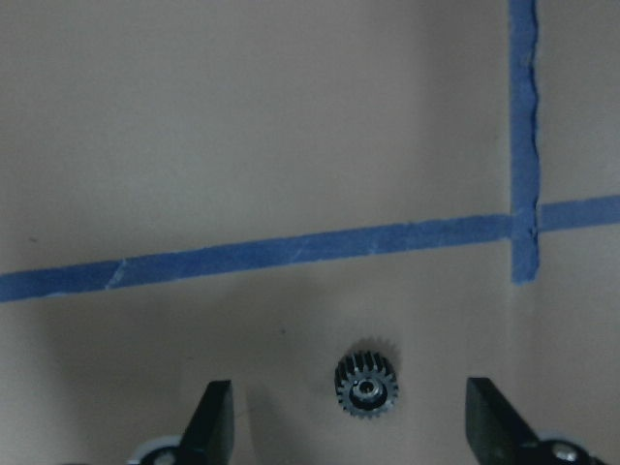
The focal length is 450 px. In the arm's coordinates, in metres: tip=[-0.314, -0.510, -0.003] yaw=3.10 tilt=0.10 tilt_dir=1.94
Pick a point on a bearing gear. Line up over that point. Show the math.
Bearing gear: pixel (366, 387)
Going straight down, the gripper lands at: (347, 393)
Offset right in the picture: about 0.007 m
Offset up in the picture: about 0.000 m
Picture right, in the arm's axes = (cos(yaw), sin(yaw)) = (cos(3.10), sin(3.10)) = (-0.999, 0.042)
Picture up, in the arm's axes = (-sin(yaw), cos(yaw)) = (-0.042, -0.999)
Move = offset right * picture right + offset up * picture up = 0.007 * (-0.999, 0.042) + 0.000 * (-0.042, -0.999) = (-0.007, 0.000) m
Goal = tip + move = (-0.314, -0.510) + (-0.007, 0.000) = (-0.321, -0.510) m
Distance to move = sqrt((-0.007)^2 + 0.000^2) = 0.007 m
Lined up to begin with (within 0.02 m)? 0.007 < 0.02, so yes
